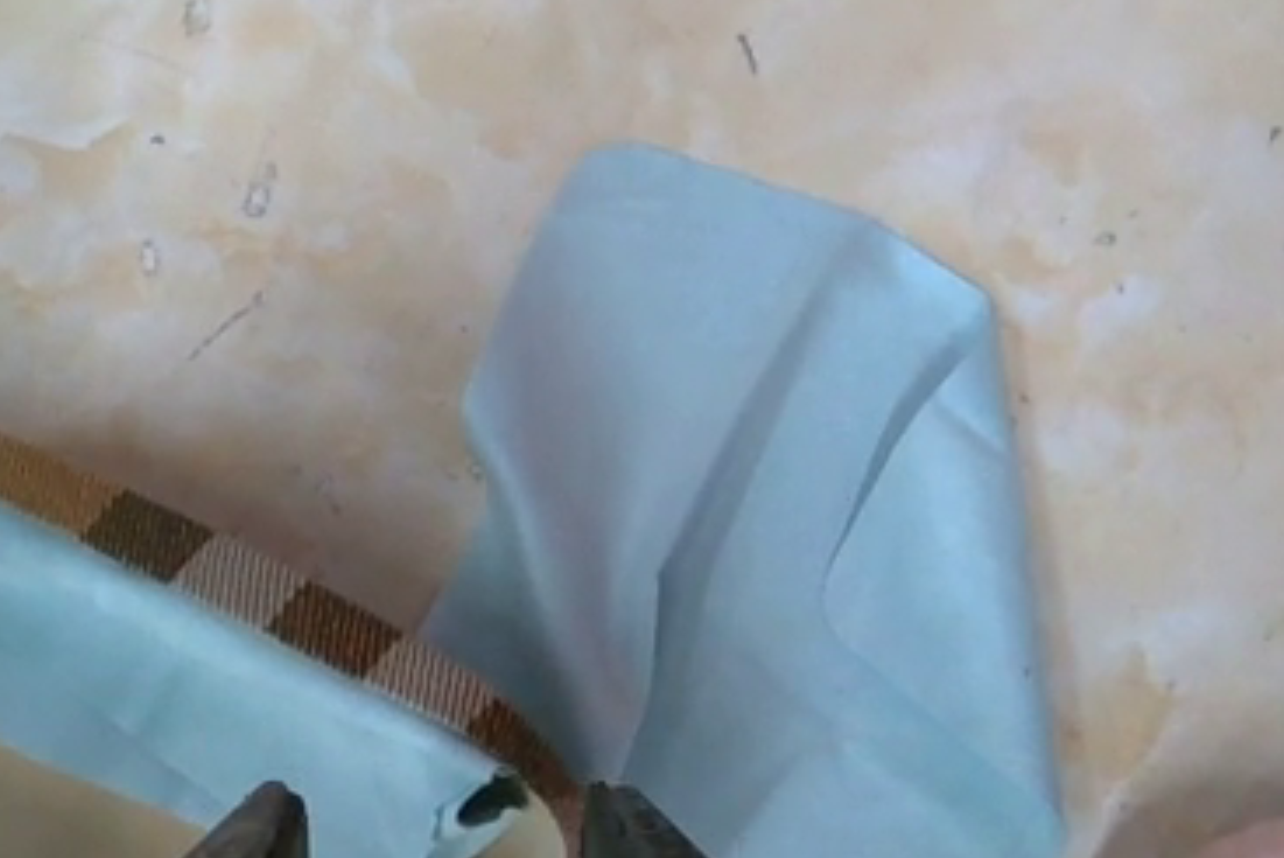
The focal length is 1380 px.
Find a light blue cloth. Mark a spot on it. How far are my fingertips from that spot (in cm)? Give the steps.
Where the fingertips would meet: pixel (451, 811), depth ≈ 14.9 cm
Light blue cloth: pixel (746, 579), depth ≈ 22.9 cm
Ahead = object depth - fingertip depth = 22.9 - 14.9 = 8.0 cm
Right of the fingertips ≈ 4.7 cm
Down from the fingertips ≈ -2.8 cm
Straight-line distance = sqrt(ahead^2 + right^2 + down^2) = sqrt(8.0^2 + 4.7^2 + (-2.8)^2) = 9.7 cm
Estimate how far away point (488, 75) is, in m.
0.24
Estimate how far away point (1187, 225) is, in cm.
21.4
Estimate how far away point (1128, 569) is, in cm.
21.4
